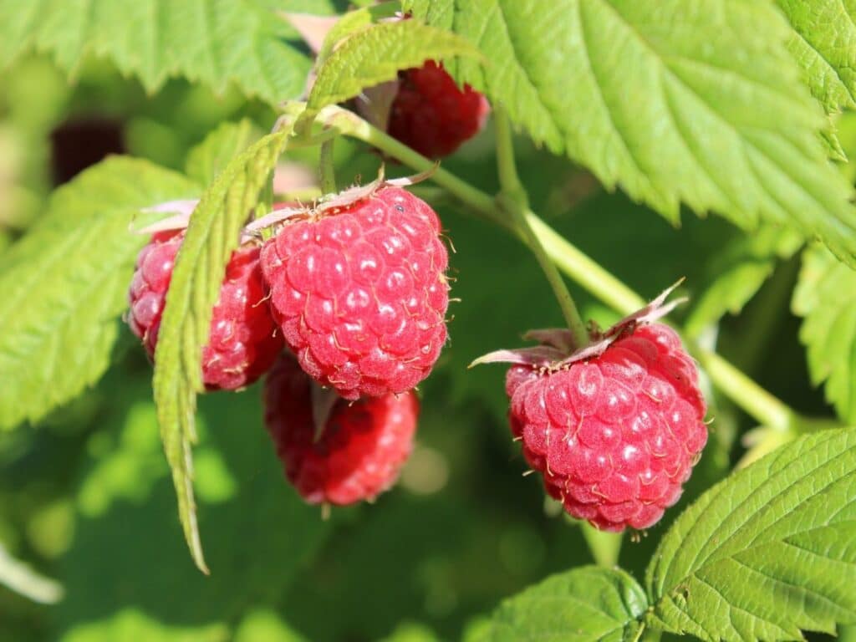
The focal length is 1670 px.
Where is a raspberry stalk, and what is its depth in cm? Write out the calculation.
Pixel: (527, 229)
Edge pixels: (496, 106), (579, 348)
Size in the image = √((579 - 496)² + (348 - 106)²) = 256 px
Actual size ≈ 2.9 cm
Depth = focal length × actual size / size in the image = 1670 × 2.9 / 256 = 18.9 cm
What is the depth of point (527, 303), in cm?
25.1
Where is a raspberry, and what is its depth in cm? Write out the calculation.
Pixel: (362, 292)
Edge pixels: (359, 200), (367, 394)
Size in the image = √((367 - 359)² + (394 - 200)²) = 194 px
Actual size ≈ 1.9 cm
Depth = focal length × actual size / size in the image = 1670 × 1.9 / 194 = 16.4 cm
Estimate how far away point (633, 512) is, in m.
0.173
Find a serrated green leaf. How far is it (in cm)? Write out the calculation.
Pixel: (198, 310)
Edge pixels: (194, 560), (262, 139)
Size in the image = √((262 - 194)² + (560 - 139)²) = 426 px
Actual size ≈ 3.9 cm
Depth = focal length × actual size / size in the image = 1670 × 3.9 / 426 = 15.3 cm
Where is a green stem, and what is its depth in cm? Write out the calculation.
Pixel: (573, 268)
Edge pixels: (329, 107), (802, 425)
Size in the image = √((802 - 329)² + (425 - 107)²) = 570 px
Actual size ≈ 6.8 cm
Depth = focal length × actual size / size in the image = 1670 × 6.8 / 570 = 19.9 cm
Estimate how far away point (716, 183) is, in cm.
14.9
